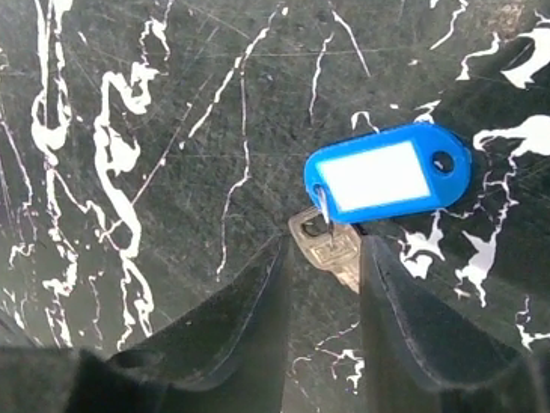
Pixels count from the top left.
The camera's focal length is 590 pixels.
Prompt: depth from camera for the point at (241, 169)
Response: 0.186 m

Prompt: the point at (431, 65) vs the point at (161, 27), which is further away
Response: the point at (161, 27)

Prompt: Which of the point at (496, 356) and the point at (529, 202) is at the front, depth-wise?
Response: the point at (496, 356)

